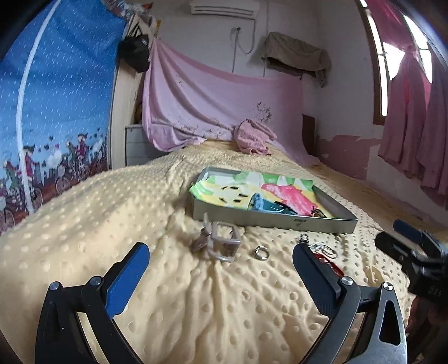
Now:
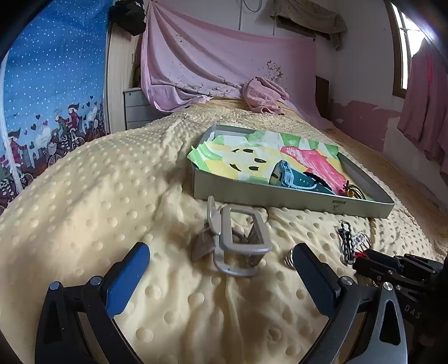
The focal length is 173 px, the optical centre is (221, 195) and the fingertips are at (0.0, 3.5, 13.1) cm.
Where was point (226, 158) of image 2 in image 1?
[217, 194]
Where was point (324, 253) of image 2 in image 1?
[283, 252]
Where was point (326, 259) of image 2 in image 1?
[284, 255]
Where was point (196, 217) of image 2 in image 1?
[195, 230]
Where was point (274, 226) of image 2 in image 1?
[248, 236]
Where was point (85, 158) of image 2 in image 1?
[108, 184]
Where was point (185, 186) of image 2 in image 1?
[186, 210]
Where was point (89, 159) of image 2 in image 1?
[111, 186]
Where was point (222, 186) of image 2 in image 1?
[213, 211]
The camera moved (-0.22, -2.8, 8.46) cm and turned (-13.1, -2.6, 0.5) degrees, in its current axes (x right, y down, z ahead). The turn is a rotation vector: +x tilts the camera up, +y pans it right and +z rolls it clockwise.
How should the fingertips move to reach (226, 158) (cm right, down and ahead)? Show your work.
Match in image 1: (217, 194)
Lens distortion: small
Without the rotation = (217, 194) rotated by (13.1, 2.6, -0.5) degrees = (225, 154)
Shift in y = 154 - 158 = -4 px, too small to triangulate
Depth by eye: about 29.4 cm
Right of the camera: about 1.0 cm
Down from the camera: about -6.3 cm
From the fingertips = (right, down, depth) - fingertips = (1.0, -6.3, 29.4) - (0.0, 3.5, 13.1) = (1.0, -9.8, 16.3) cm
Would closing now pinch that exact spot? no
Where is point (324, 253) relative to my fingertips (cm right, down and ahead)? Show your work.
Match in image 1: (283, 252)
Lens distortion: too large to triangulate
Depth by eye: about 13.2 cm
Right of the camera: about 9.5 cm
Down from the camera: about 5.4 cm
From the fingertips = (right, down, depth) - fingertips = (9.5, 5.4, 13.2) - (0.0, 3.5, 13.1) = (9.5, 1.9, 0.1) cm
Would closing now pinch that exact spot? no
